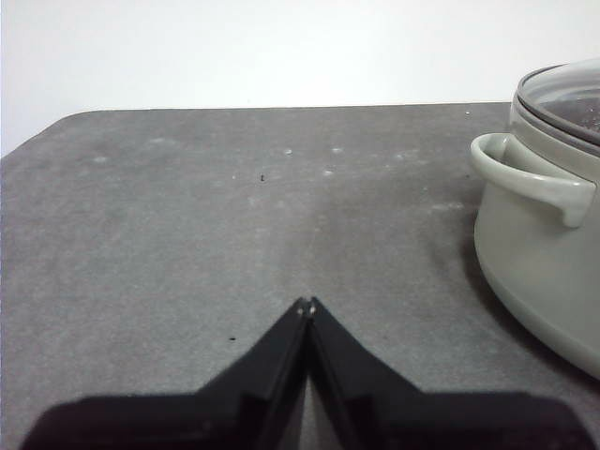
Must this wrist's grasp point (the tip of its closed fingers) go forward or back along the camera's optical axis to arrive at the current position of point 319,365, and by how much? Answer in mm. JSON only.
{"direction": "back", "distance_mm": 36}

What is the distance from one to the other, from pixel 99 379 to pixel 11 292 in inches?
5.12

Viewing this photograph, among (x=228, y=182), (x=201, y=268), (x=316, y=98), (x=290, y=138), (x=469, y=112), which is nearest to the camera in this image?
(x=201, y=268)

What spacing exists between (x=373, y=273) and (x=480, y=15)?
537 mm

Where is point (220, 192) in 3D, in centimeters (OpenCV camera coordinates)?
(-9.4, -3.6, 46.6)

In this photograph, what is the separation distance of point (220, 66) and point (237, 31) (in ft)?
0.202

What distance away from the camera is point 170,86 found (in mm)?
726

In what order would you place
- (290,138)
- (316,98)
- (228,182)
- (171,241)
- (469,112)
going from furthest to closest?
(316,98) > (469,112) > (290,138) > (228,182) > (171,241)

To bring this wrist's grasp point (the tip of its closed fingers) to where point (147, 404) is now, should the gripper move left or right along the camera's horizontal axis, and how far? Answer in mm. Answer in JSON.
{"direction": "left", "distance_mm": 21}

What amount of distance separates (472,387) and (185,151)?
0.454 metres

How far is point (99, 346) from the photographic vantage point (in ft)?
0.914

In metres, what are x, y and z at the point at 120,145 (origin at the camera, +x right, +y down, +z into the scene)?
(-0.258, -0.110, 0.591)

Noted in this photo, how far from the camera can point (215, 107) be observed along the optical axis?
742 mm

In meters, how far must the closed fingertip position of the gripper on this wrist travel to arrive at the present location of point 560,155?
0.168

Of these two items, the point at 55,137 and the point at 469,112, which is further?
the point at 469,112

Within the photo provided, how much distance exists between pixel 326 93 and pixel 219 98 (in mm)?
184

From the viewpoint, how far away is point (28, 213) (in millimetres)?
431

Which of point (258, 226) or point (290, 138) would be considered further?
point (290, 138)

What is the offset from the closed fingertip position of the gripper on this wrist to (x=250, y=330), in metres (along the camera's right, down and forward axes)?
(-0.038, 0.044, 0.156)

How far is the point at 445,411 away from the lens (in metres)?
0.054

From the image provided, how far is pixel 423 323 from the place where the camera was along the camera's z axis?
0.292 metres

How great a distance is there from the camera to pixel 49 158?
55.5 centimetres

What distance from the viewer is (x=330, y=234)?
39.0cm

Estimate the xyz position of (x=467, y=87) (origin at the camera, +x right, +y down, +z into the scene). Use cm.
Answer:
(27.1, -23.4, 72.4)

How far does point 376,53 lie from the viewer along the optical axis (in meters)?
0.698

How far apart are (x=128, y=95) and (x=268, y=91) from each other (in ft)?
0.785

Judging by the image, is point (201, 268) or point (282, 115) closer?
point (201, 268)
